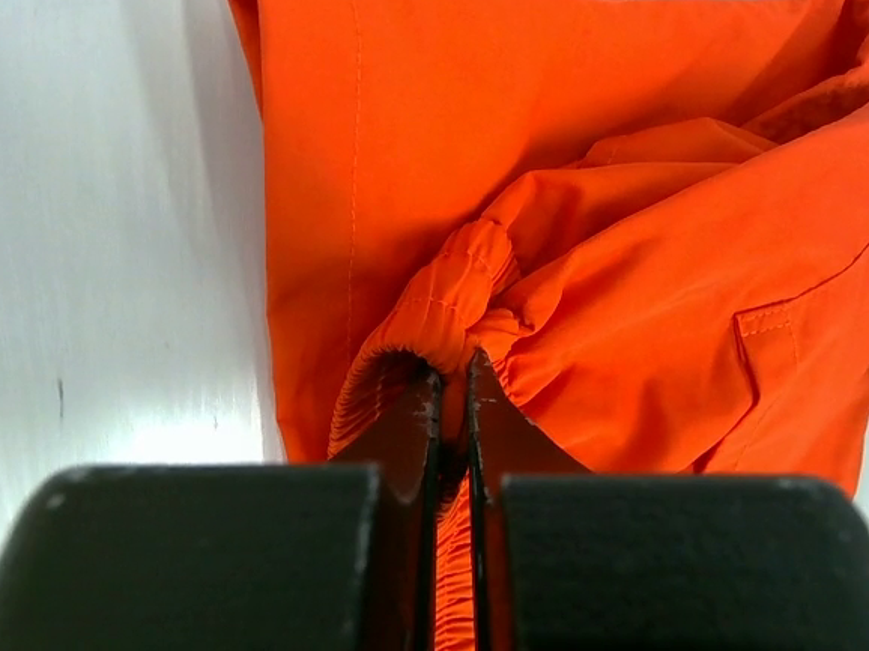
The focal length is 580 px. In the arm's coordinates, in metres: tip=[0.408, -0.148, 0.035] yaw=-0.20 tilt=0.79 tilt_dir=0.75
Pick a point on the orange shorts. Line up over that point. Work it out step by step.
Orange shorts: at (608, 230)
Going straight down, the gripper lands at: (414, 337)
Offset right in the image ≈ 0.057 m
Offset up in the image ≈ 0.029 m
Image right, in the arm's axes = (cos(yaw), sin(yaw)) = (cos(-0.20), sin(-0.20)) = (0.980, -0.199)
Image up, in the arm's axes = (-sin(yaw), cos(yaw)) = (0.199, 0.980)
Move = offset right × image right + offset up × image up = 0.057 × (0.980, -0.199) + 0.029 × (0.199, 0.980) = (0.062, 0.017) m
New position = tip + move = (0.408, -0.148) + (0.062, 0.017) = (0.470, -0.131) m
Length of the move = √(0.062² + 0.017²) = 0.064 m
Lined up before moving (within 0.02 m)? 0.064 ≥ 0.02, so no
